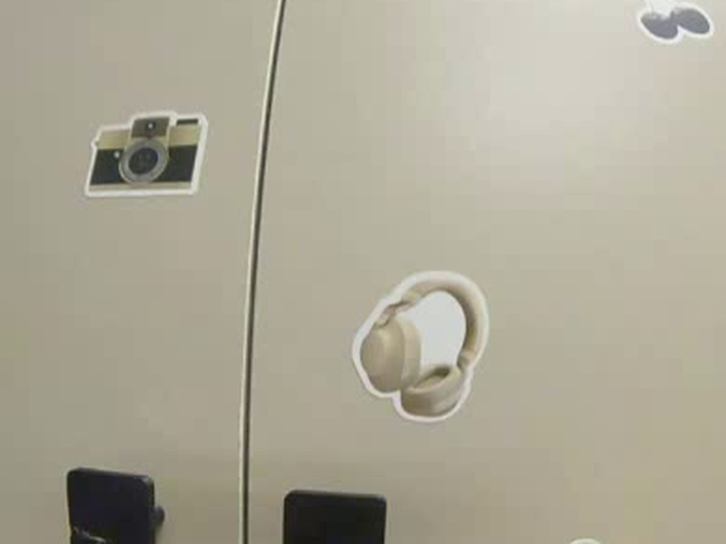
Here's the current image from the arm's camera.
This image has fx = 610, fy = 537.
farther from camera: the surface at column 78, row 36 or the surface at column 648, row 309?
the surface at column 78, row 36

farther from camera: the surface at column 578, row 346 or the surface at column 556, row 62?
the surface at column 556, row 62

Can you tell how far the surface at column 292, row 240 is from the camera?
20.7 centimetres

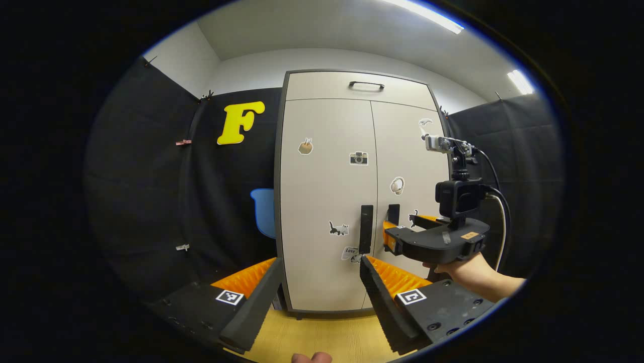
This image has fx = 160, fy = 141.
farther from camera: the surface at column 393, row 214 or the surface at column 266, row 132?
the surface at column 266, row 132

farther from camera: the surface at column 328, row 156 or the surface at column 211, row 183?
the surface at column 211, row 183

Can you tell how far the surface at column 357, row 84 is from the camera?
44.2 centimetres

